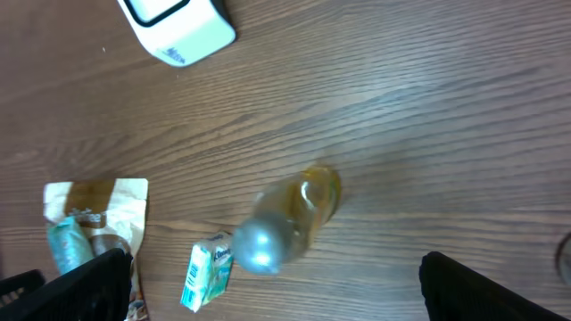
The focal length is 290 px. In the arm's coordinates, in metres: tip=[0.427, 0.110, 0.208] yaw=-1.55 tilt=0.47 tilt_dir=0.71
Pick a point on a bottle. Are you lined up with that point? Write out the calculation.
Bottle: at (296, 203)
Where the gripper would land: (347, 179)
Error right in the image ~ -0.021 m
Error up in the image ~ -0.001 m
Image right, in the arm's axes = (cos(yaw), sin(yaw)) = (cos(-1.55), sin(-1.55)) = (0.021, -1.000)
Image up, in the arm's axes = (-sin(yaw), cos(yaw)) = (1.000, 0.021)
Move = error right * image right + error up * image up = -0.021 * (0.021, -1.000) + (-0.001) * (1.000, 0.021) = (-0.001, 0.021) m
New position = tip + move = (0.427, 0.110) + (-0.001, 0.021) = (0.426, 0.131) m
Length of the move = sqrt((-0.001)**2 + 0.021**2) = 0.021 m
Lined up (within 0.02 m)? 0.021 >= 0.02, so no
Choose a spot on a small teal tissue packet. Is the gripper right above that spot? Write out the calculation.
Small teal tissue packet: at (211, 255)
Where the gripper would land: (347, 179)
Error right in the image ~ -0.131 m
Error up in the image ~ -0.079 m
Image right, in the arm's axes = (cos(yaw), sin(yaw)) = (cos(-1.55), sin(-1.55)) = (0.021, -1.000)
Image up, in the arm's axes = (-sin(yaw), cos(yaw)) = (1.000, 0.021)
Move = error right * image right + error up * image up = -0.131 * (0.021, -1.000) + (-0.079) * (1.000, 0.021) = (-0.082, 0.129) m
New position = tip + move = (0.427, 0.110) + (-0.082, 0.129) = (0.345, 0.239) m
Length of the move = sqrt((-0.082)**2 + 0.129**2) = 0.153 m
Lined up (within 0.02 m)? 0.153 >= 0.02, so no
